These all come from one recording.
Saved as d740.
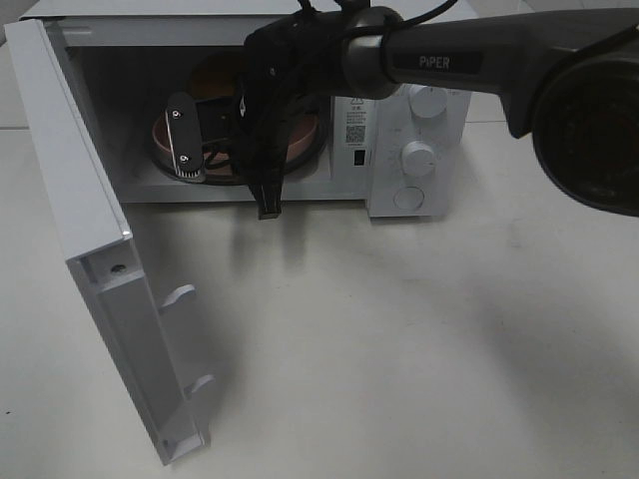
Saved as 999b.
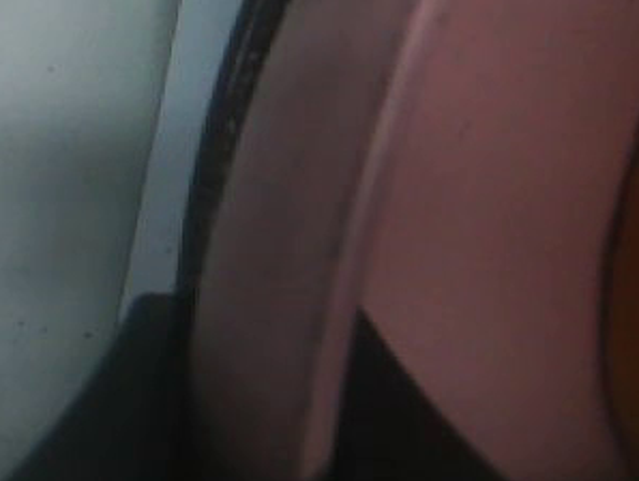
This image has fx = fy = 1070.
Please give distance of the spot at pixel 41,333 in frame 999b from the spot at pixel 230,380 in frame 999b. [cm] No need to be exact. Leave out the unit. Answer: 11
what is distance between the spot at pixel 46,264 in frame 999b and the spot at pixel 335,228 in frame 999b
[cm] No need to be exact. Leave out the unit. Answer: 12
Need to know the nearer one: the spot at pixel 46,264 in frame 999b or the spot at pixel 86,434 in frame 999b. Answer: spot at pixel 86,434 in frame 999b
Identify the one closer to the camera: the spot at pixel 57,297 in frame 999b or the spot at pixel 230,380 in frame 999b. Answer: spot at pixel 230,380 in frame 999b
